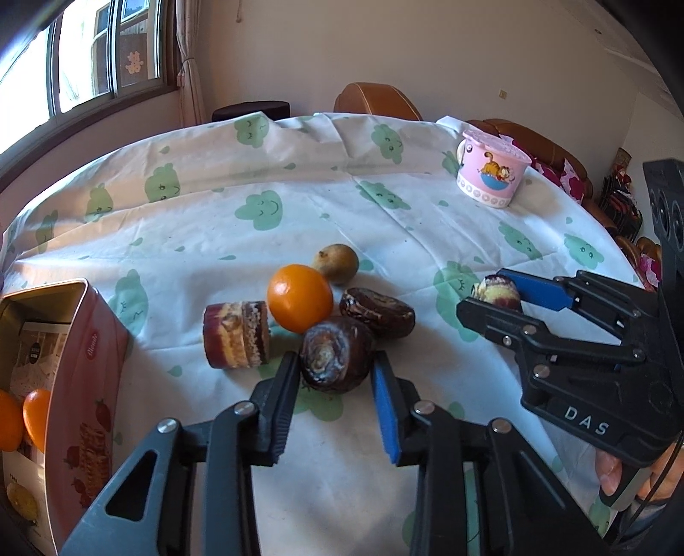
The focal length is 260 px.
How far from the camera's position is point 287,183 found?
25.9cm

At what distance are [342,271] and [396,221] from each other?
0.324 ft

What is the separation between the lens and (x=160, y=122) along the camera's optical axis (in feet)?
4.16

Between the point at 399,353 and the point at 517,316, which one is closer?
the point at 517,316

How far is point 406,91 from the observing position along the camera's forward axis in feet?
5.70

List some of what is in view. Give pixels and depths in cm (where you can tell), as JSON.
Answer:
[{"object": "cut purple-skinned chunk", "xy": [235, 334], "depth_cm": 10.8}, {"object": "dark wrinkled fruit", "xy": [336, 359], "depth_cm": 10.7}, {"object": "cloud-print tablecloth", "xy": [257, 180], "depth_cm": 25.8}, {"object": "open pink tin", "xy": [86, 364]}, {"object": "small brown round fruit", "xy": [336, 263], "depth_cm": 15.9}, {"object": "orange", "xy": [299, 297], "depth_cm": 12.9}]

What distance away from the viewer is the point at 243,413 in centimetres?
7.3

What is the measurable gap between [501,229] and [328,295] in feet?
0.77

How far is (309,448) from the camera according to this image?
0.10m

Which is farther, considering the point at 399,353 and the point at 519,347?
the point at 399,353

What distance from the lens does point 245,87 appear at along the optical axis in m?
1.64

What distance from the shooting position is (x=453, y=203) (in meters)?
0.27

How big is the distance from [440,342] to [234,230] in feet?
0.58

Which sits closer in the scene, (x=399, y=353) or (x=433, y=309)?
(x=399, y=353)

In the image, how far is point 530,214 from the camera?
28.5cm

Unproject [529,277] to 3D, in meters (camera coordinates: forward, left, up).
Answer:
(0.132, -0.123, 0.009)

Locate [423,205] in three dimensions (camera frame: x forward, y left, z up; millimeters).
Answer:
(259, -95, 93)

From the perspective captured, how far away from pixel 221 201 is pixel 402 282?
0.616 ft
